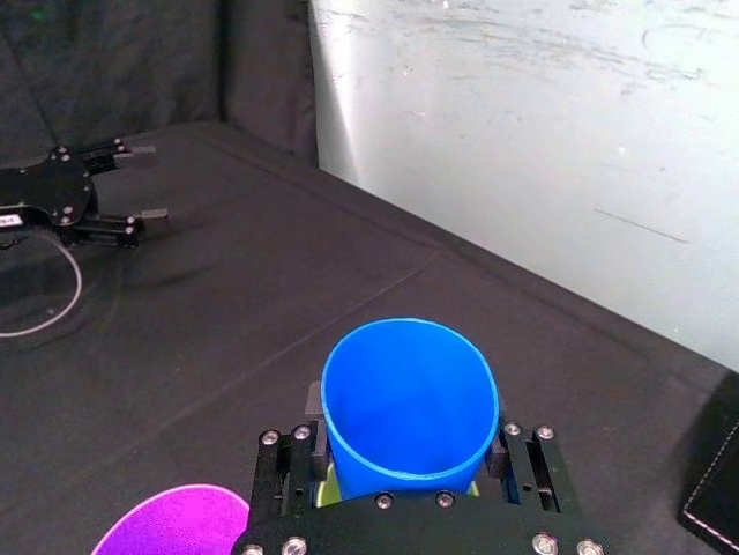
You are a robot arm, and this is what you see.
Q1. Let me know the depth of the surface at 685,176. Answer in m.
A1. The surface at 685,176 lies at roughly 0.533 meters from the camera.

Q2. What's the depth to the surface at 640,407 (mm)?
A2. The surface at 640,407 is at a depth of 311 millimeters.

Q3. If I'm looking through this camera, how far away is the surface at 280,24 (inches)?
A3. Seen from the camera, the surface at 280,24 lies at a depth of 31.5 inches.

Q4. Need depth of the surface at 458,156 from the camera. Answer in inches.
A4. The camera is separated from the surface at 458,156 by 30.8 inches.

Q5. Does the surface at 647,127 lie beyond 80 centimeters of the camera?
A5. no

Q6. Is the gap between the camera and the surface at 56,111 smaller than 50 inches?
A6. yes

